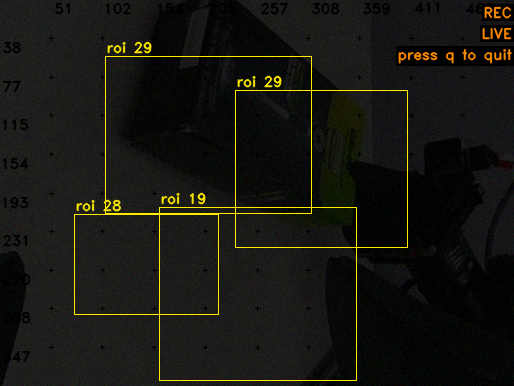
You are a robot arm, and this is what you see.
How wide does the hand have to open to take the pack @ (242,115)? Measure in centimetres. 10.8 cm
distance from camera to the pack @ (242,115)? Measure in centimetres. 34.9 cm
